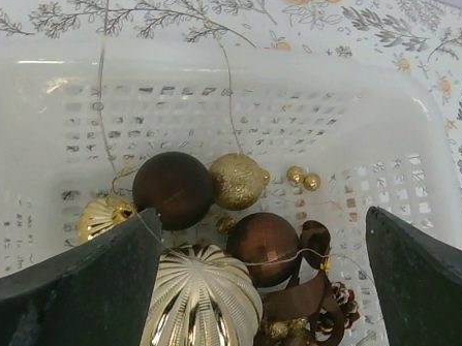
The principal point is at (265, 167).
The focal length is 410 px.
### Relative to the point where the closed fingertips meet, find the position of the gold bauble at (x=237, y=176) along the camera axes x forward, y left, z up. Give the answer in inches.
4.2, 0.6, 0.6

